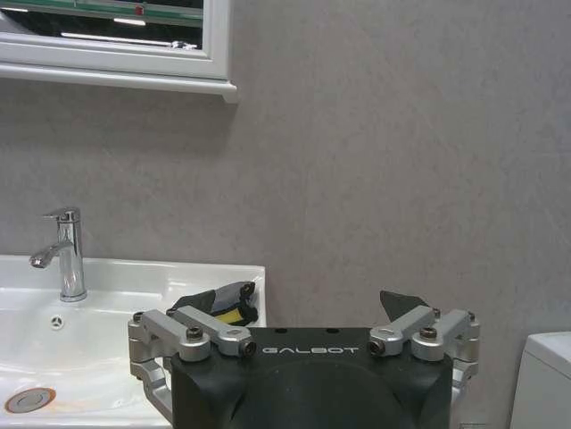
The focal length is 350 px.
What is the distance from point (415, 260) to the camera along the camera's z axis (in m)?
0.843

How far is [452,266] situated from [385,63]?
506mm

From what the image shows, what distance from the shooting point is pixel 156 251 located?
79.4 cm

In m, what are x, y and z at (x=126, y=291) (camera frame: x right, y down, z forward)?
(-0.341, 0.165, 0.765)

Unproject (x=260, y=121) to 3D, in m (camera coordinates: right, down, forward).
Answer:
(-0.045, -0.209, 0.771)

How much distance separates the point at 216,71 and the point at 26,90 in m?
0.421

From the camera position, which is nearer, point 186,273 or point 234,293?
point 234,293

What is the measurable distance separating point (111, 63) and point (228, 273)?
0.472 metres

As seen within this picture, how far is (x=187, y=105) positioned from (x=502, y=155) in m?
0.737

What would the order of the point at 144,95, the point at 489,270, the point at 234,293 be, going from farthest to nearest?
the point at 489,270 → the point at 144,95 → the point at 234,293

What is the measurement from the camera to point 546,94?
2.650ft

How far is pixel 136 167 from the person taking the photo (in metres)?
0.763

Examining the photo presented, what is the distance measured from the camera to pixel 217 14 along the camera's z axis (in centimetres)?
63.0

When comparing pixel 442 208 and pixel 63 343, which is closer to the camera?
pixel 63 343

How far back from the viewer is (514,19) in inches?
30.69

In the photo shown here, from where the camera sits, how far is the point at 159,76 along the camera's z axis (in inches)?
25.29

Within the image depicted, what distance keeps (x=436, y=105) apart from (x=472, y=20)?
0.200 metres

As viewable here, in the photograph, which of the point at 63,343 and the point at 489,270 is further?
the point at 489,270

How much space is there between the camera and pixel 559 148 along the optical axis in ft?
2.717

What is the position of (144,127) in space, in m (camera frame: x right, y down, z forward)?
(-0.297, -0.194, 0.752)

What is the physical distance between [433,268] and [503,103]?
1.375 ft

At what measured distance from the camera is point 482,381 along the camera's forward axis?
35.55 inches

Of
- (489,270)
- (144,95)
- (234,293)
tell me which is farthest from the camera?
(489,270)
